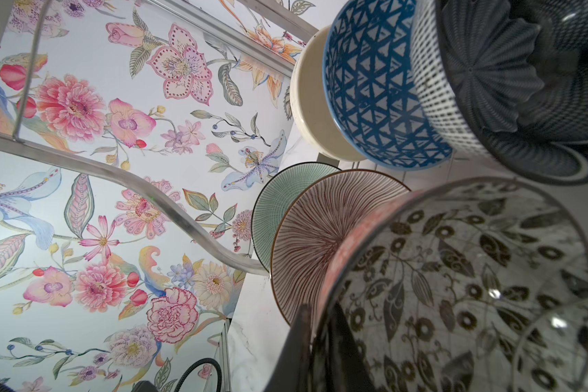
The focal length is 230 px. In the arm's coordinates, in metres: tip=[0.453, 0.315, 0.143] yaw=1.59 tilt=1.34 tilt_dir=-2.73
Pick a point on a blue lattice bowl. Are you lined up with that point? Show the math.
Blue lattice bowl: at (374, 103)
Spot straight below the gripper: (431, 329)
Error right in the image ≈ 0.018 m, ignoring height (the point only appears left of the landing spot because of the viewpoint)
Error up in the image ≈ 0.154 m
Image right, in the arm's axes = (cos(yaw), sin(yaw)) = (cos(1.59), sin(1.59)) = (-0.019, 1.000)
Image up, in the arm's axes = (-sin(yaw), cos(yaw)) = (-1.000, -0.019)
Move = error right × image right + error up × image up = 0.018 × (-0.019, 1.000) + 0.154 × (-1.000, -0.019) = (-0.154, 0.015) m
Goal = tip + move = (0.453, 0.315) + (-0.154, 0.015) = (0.299, 0.330) m
Distance to move = √((-0.154)² + 0.015²) = 0.155 m
Lined up (within 0.02 m)? 0.155 ≥ 0.02, so no
